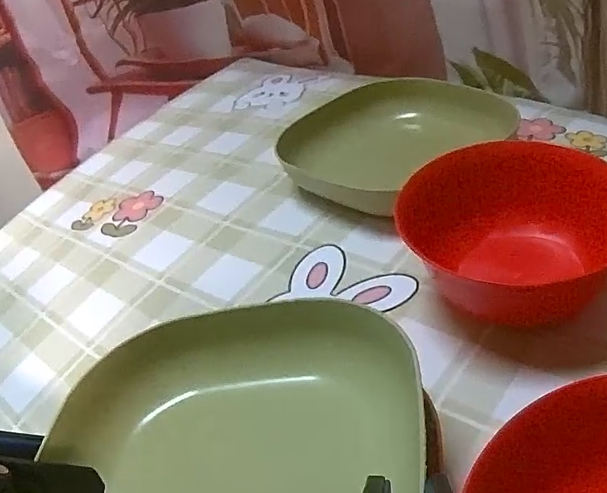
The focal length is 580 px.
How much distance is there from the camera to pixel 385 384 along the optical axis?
195 mm

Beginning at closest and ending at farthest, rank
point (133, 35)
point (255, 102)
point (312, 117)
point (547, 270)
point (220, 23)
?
point (547, 270) < point (312, 117) < point (255, 102) < point (220, 23) < point (133, 35)

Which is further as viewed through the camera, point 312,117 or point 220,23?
point 220,23

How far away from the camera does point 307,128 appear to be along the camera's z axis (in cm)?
44.2

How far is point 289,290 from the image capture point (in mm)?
347

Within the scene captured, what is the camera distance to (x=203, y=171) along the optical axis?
491mm

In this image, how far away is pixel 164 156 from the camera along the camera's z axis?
0.54 m

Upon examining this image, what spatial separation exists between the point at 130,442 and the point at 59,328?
0.20 meters

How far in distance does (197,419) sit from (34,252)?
0.34m

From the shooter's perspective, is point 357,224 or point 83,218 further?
point 83,218

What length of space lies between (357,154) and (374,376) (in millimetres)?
262

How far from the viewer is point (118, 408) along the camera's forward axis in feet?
0.74

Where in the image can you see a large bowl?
[517,241]

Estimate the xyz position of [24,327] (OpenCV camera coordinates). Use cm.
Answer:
(-20.9, 5.1, 40.3)

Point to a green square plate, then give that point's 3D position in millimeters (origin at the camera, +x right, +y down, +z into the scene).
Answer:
(245, 415), at (-23, 62, 216)

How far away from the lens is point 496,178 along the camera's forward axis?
12.38 inches

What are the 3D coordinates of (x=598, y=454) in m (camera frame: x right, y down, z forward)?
(0.109, 0.075, 0.190)

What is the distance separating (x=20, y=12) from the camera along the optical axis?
0.82 meters

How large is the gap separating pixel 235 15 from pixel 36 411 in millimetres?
514
